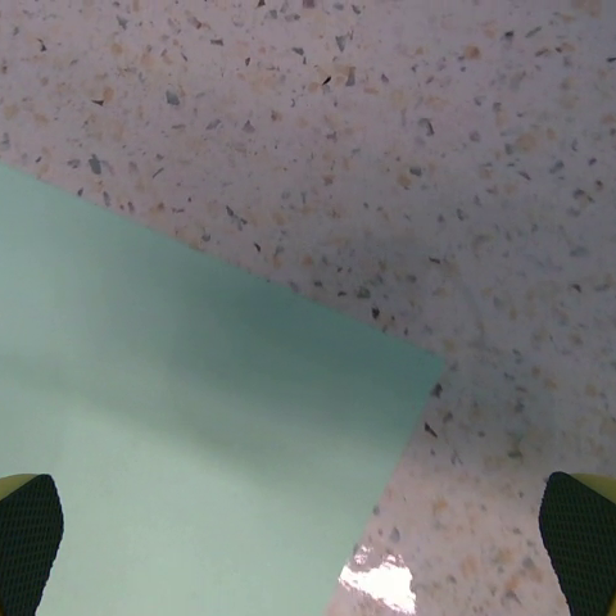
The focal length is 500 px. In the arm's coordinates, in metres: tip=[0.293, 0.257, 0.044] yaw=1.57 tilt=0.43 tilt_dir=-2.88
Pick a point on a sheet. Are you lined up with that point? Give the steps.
Sheet: pixel (99, 385)
Where the gripper would land: (316, 443)
Error right in the picture ≈ -0.059 m
Error up in the picture ≈ 0.014 m
Picture right, in the arm's axes = (cos(yaw), sin(yaw)) = (cos(1.57), sin(1.57)) = (0.001, 1.000)
Picture up, in the arm's axes = (-sin(yaw), cos(yaw)) = (-1.000, 0.001)
Move = error right * picture right + error up * picture up = -0.059 * (0.001, 1.000) + 0.014 * (-1.000, 0.001) = (-0.014, -0.059) m
Target = tip + move = (0.293, 0.257) + (-0.014, -0.059) = (0.279, 0.198) m
Distance to move = sqrt((-0.014)^2 + (-0.059)^2) = 0.061 m
Lined up (within 0.02 m)? 0.061 >= 0.02, so no
